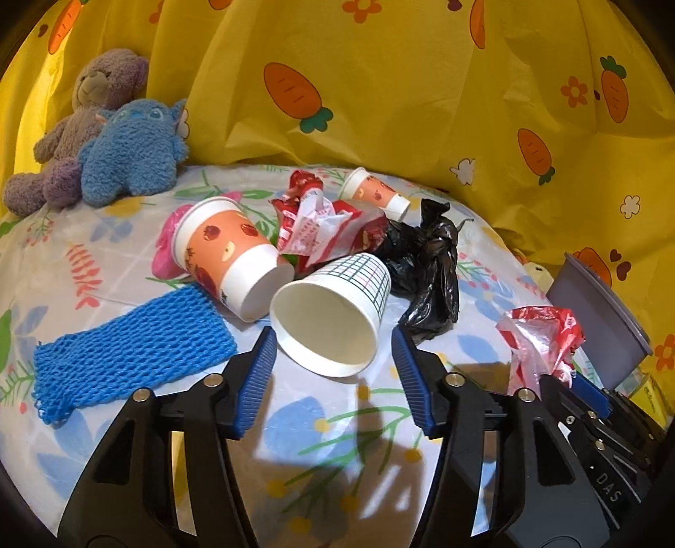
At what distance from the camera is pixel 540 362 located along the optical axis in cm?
9.8

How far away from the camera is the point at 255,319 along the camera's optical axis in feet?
0.594

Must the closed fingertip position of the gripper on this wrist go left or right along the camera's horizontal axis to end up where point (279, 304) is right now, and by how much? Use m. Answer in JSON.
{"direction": "left", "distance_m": 0.033}

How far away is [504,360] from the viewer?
0.195m

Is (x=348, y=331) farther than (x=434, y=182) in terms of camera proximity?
No

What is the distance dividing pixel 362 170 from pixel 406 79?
19.9 cm

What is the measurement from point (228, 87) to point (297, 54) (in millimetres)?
153

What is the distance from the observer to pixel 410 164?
43.8 cm

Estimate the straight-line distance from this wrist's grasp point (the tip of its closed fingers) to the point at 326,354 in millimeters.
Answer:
36

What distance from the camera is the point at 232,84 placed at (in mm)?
280

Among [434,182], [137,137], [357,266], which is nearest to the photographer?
[357,266]

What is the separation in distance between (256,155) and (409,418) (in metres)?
0.434

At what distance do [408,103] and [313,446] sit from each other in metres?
0.460

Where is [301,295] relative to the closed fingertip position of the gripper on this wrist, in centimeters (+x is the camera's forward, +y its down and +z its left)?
(1.0, -2.0, 1.8)

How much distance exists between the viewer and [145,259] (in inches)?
8.07

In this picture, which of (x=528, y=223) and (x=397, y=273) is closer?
(x=397, y=273)

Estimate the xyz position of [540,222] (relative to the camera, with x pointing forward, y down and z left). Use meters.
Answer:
(0.525, -0.124, -0.562)

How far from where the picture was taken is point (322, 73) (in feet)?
1.198

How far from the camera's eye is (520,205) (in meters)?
0.517

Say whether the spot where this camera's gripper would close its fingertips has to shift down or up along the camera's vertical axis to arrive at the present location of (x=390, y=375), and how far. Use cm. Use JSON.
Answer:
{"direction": "down", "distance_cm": 4.1}

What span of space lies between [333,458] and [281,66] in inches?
20.60

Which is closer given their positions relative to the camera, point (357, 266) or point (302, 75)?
point (357, 266)

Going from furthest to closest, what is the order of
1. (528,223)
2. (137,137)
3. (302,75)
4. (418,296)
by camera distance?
(528,223) → (302,75) → (137,137) → (418,296)

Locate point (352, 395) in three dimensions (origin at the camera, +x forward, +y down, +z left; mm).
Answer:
(150, 82, -12)

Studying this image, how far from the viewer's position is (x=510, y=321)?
0.126m

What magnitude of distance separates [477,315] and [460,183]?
1.015 ft

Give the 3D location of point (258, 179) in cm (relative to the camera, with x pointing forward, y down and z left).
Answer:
(37.9, -14.1, 12.0)
